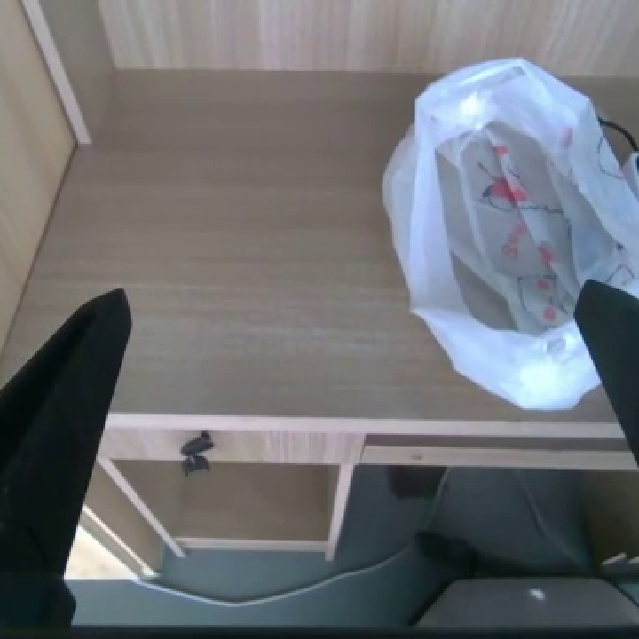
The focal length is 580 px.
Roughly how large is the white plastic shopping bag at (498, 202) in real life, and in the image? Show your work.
Real size: about 29.3 cm
Endpoints: (438, 81), (592, 389)
Size in pixels = sqrt((592 - 438)^2 + (389 - 81)^2) = 344 px
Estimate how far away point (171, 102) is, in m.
0.68
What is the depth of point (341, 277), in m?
0.54
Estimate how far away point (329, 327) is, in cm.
50.5
